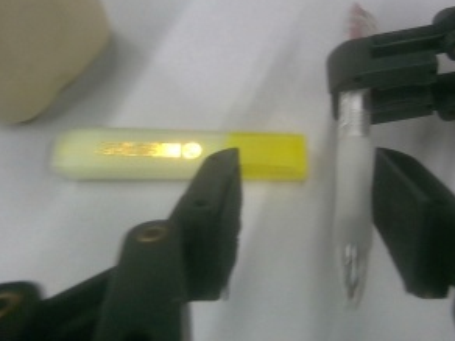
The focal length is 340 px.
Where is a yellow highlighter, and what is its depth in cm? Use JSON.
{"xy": [98, 153], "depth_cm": 15.6}
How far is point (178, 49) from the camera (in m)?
0.20
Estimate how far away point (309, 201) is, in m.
0.18
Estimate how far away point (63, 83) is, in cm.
16.9
